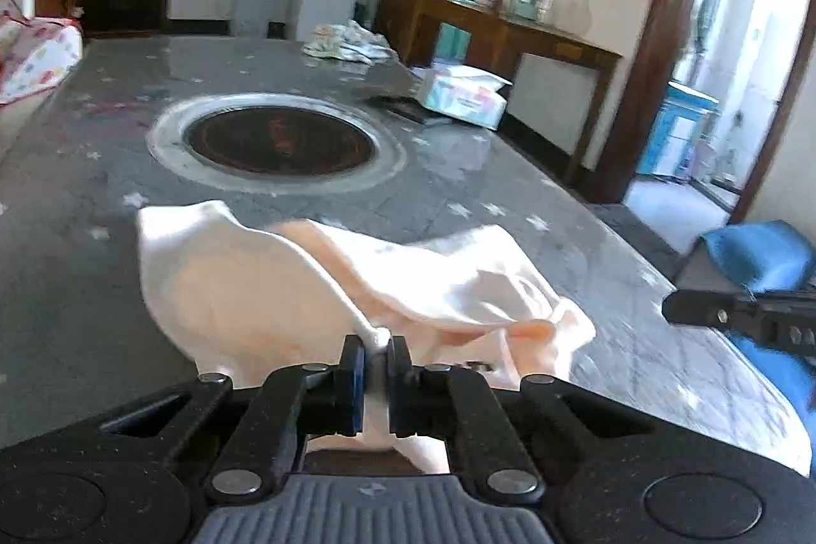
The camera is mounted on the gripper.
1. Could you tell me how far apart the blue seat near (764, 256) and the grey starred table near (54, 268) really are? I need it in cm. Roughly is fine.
135 cm
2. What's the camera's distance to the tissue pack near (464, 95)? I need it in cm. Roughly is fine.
70 cm
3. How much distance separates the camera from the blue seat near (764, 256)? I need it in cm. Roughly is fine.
88 cm
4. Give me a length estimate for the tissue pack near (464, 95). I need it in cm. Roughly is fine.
14 cm
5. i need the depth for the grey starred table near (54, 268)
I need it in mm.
294 mm
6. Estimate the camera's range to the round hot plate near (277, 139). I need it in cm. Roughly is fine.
56 cm
